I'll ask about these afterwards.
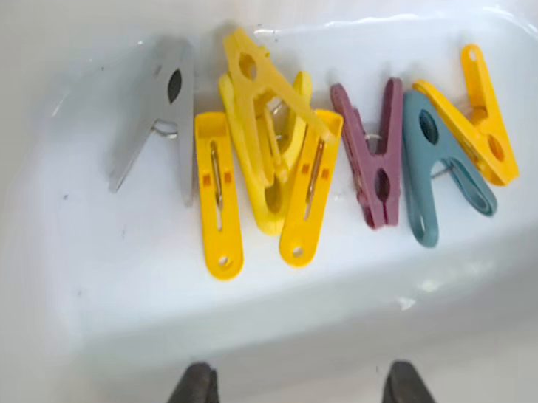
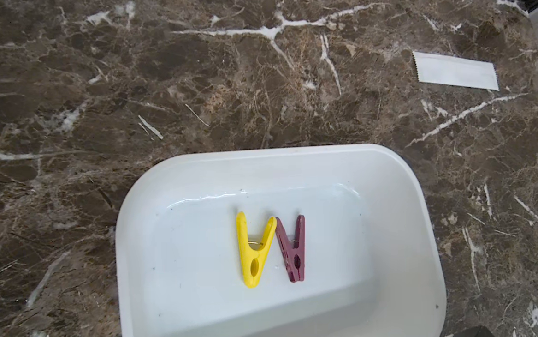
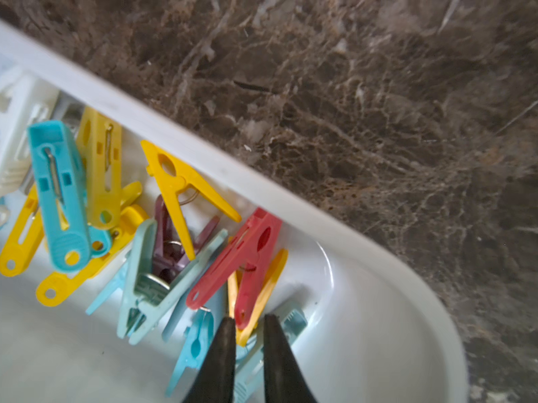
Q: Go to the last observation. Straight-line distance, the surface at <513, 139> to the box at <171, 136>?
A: Roughly 0.150 meters.
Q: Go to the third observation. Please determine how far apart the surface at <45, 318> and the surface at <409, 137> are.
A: Just about 0.228 meters.
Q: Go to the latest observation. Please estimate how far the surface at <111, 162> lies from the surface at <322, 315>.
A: It's about 0.130 meters.
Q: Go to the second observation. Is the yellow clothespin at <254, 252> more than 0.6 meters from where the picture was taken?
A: Nope.
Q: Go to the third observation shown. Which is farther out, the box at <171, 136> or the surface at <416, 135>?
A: My answer is the surface at <416, 135>.
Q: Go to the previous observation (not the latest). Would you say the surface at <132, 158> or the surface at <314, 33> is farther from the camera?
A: The surface at <314, 33> is deeper.
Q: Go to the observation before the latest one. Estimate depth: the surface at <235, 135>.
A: Around 0.293 meters.
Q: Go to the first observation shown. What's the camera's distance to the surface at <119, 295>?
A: I'd estimate 0.193 meters.
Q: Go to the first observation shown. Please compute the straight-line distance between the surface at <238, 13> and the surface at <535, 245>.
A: I get 0.159 meters.
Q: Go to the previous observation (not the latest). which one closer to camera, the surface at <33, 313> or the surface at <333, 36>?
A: Looks like the surface at <33, 313>.
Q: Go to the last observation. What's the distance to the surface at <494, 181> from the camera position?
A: Roughly 0.119 meters from the viewpoint.
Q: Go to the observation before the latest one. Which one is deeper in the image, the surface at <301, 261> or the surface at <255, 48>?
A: That's the surface at <255, 48>.
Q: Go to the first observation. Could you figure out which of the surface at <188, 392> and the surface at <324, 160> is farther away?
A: The surface at <324, 160>.
